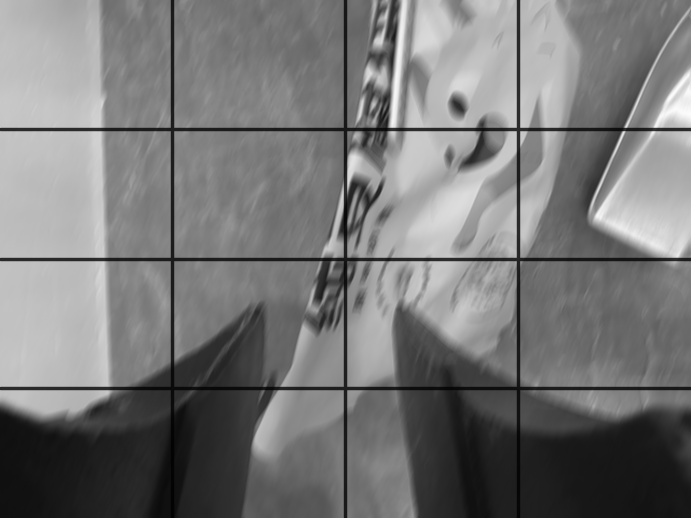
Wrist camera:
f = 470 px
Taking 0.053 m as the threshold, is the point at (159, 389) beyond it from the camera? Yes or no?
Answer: yes
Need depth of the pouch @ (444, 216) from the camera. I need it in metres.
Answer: 0.218 m
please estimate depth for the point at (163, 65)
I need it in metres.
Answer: 0.452 m
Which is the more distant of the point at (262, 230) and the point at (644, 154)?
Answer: the point at (262, 230)
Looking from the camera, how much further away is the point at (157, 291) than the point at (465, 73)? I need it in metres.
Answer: 0.283 m
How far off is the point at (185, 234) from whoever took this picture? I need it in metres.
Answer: 0.460 m
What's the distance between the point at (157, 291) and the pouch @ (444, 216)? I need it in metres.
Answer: 0.371 m
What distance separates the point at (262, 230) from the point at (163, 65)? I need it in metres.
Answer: 0.200 m
